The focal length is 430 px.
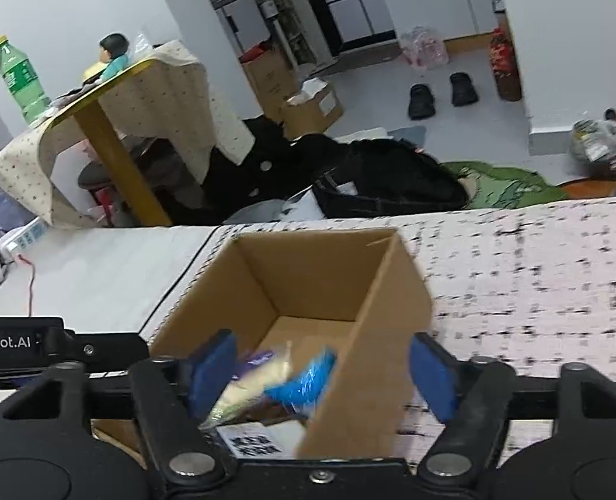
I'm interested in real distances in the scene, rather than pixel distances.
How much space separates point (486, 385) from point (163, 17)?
70.02 inches

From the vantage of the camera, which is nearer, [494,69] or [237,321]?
[237,321]

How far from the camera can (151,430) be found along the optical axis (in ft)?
0.216

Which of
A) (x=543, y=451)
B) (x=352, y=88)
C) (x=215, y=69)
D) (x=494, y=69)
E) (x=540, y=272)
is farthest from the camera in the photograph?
(x=352, y=88)

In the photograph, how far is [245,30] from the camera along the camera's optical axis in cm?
260.4

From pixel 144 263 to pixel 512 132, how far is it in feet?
4.231

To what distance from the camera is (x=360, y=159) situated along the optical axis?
113.8 centimetres

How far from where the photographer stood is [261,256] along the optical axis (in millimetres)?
374

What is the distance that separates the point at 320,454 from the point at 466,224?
0.279 meters

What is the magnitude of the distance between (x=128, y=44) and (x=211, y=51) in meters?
0.922

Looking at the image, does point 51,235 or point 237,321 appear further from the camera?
point 51,235

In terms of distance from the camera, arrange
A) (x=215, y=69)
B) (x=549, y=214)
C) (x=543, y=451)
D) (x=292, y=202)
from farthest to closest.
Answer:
1. (x=215, y=69)
2. (x=292, y=202)
3. (x=549, y=214)
4. (x=543, y=451)

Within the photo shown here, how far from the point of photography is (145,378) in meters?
0.087

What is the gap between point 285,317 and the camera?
415mm

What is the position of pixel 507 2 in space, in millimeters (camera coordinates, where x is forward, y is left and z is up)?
(971, -548, 681)

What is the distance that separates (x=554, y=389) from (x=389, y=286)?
0.621 ft

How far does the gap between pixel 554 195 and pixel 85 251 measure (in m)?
1.154

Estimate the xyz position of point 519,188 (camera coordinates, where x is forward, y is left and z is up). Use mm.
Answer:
(1141, -605, 175)

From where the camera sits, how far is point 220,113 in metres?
1.089

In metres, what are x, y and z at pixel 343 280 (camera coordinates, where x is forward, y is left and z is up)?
(0.346, -0.028, -0.025)

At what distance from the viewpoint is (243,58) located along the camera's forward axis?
1.936 meters

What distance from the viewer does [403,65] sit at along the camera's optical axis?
93.33 inches
